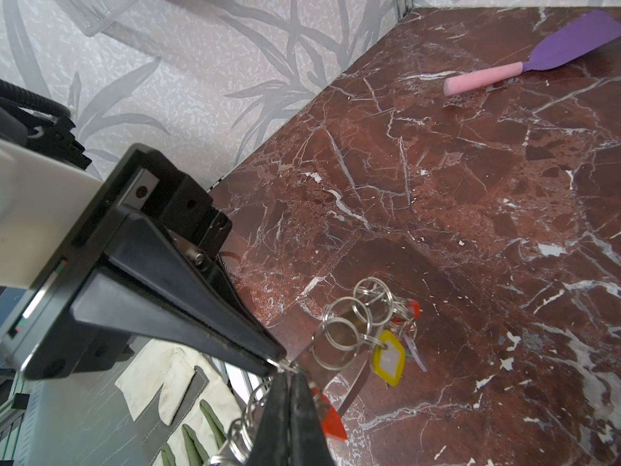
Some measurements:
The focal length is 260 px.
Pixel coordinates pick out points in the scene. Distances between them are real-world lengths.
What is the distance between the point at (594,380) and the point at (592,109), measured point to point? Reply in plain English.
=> The direct distance between the point at (594,380) and the point at (592,109) works out to 30.9 centimetres.
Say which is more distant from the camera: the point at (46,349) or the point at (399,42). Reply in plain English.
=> From the camera's viewpoint, the farther of the point at (46,349) and the point at (399,42) is the point at (399,42).
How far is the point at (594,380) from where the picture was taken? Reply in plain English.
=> The camera is separated from the point at (594,380) by 24.0 centimetres.
